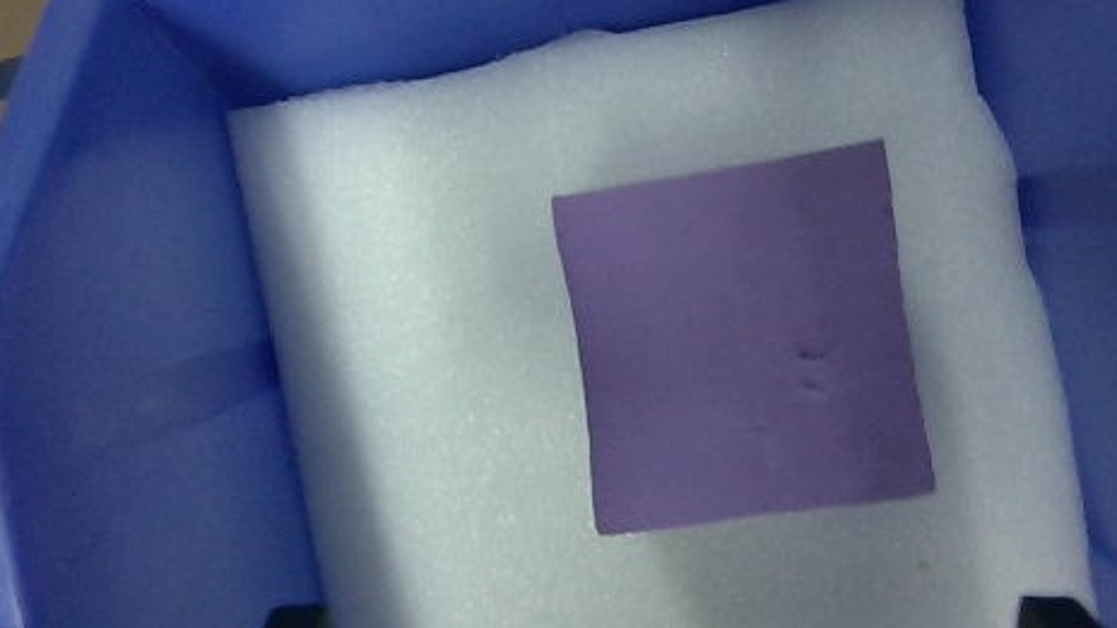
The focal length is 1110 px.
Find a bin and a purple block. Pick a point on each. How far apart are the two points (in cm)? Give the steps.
Bin: at (87, 371), depth ~ 17.8 cm
Purple block: at (735, 297), depth ~ 19.1 cm
Offset in the image plane ~ 10.6 cm
Depth offset = 19.1 - 17.8 = 1.3 cm
Straight-line distance = sqrt(offset in the image plane**2 + depth offset**2) = sqrt(10.6**2 + 1.3**2) = 10.7 cm
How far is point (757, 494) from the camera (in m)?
0.191
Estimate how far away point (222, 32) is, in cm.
23.4
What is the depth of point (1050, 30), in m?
0.211
